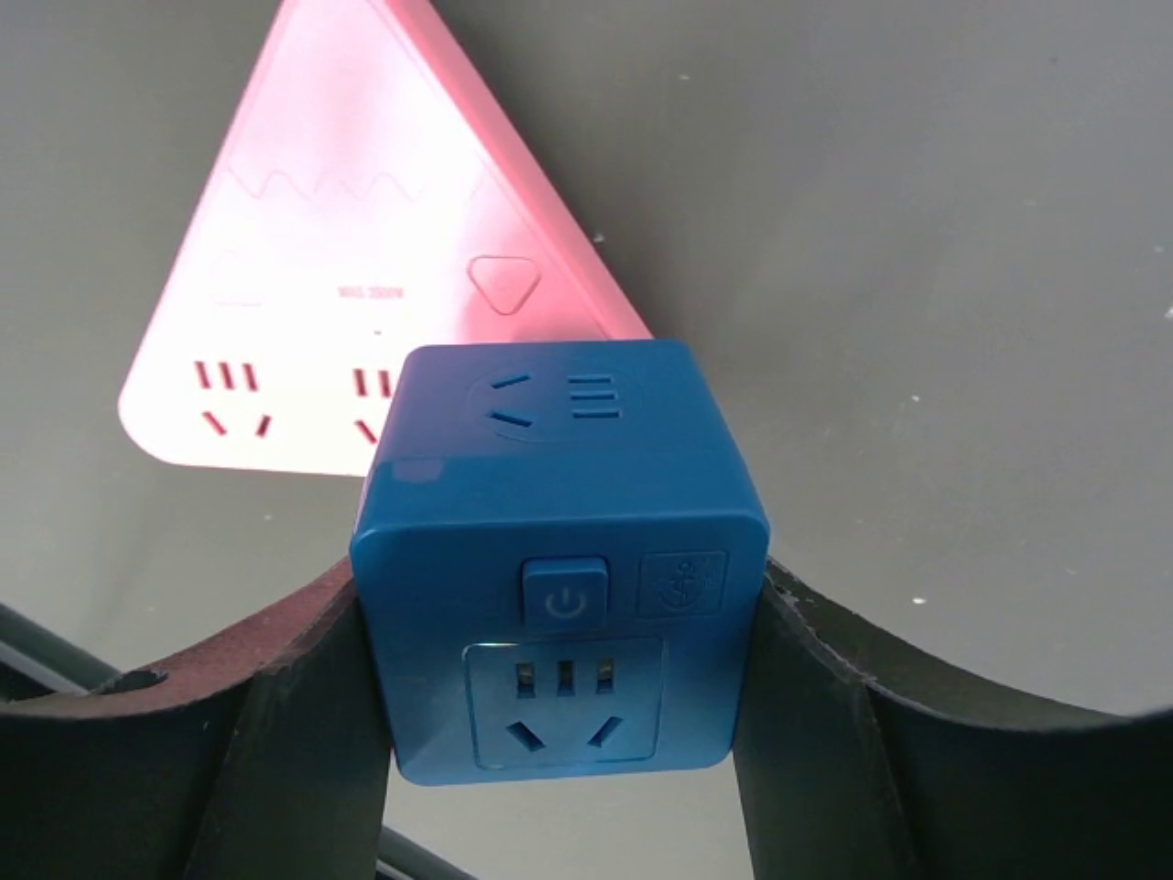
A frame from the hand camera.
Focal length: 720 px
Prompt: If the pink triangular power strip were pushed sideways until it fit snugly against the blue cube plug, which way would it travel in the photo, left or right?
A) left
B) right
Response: B

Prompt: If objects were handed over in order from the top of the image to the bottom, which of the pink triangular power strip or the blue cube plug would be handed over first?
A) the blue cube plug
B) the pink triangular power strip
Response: B

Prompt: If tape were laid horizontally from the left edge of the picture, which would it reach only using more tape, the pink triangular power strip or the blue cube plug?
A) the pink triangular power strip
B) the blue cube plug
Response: B

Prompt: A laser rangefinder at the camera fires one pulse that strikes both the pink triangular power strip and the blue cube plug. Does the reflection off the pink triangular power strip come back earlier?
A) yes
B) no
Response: B

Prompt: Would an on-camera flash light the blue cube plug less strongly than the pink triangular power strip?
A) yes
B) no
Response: B

